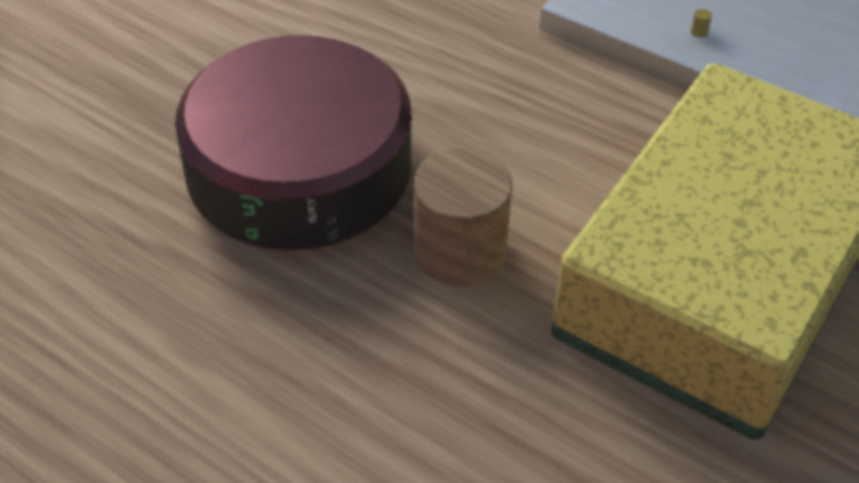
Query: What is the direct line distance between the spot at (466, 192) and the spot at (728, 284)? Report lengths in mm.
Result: around 88 mm
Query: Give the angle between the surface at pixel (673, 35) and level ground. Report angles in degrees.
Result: around 0 degrees
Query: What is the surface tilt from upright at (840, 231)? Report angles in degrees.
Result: around 90 degrees
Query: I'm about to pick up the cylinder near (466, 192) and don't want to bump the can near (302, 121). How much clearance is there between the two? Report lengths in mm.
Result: around 12 mm
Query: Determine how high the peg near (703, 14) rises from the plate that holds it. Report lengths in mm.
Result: around 9 mm
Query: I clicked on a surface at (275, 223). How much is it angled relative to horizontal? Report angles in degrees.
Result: around 90 degrees
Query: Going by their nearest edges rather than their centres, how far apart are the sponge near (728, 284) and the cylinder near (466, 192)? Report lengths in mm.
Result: around 28 mm
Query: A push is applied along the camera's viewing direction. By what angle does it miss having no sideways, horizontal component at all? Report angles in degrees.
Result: around 41 degrees
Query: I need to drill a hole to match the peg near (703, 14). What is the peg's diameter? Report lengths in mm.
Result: around 7 mm
